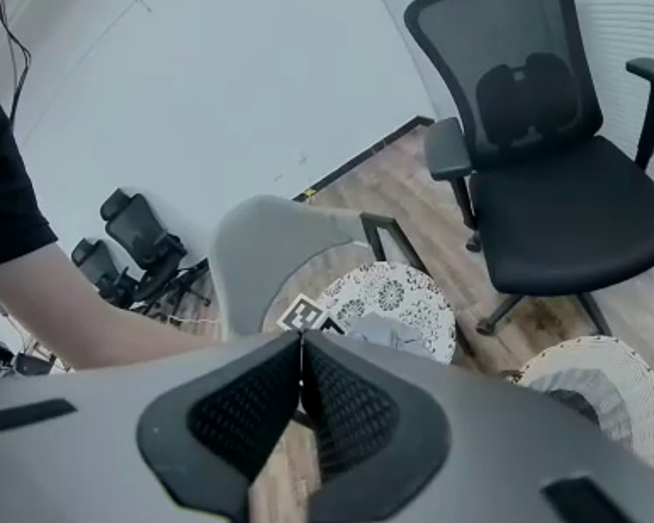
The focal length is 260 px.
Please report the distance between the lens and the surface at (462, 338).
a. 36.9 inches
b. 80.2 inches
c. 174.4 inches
a.
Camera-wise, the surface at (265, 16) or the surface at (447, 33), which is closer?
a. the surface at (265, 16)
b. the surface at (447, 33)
b.
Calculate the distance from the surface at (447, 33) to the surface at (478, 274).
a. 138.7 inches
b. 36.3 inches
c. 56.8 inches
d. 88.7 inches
b.
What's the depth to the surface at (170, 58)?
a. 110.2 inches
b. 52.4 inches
b.
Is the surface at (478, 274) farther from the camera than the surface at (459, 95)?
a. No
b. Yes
b.
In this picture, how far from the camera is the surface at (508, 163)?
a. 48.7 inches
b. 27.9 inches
b.
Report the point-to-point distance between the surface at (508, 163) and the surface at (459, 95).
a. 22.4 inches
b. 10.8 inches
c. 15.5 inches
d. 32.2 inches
b.
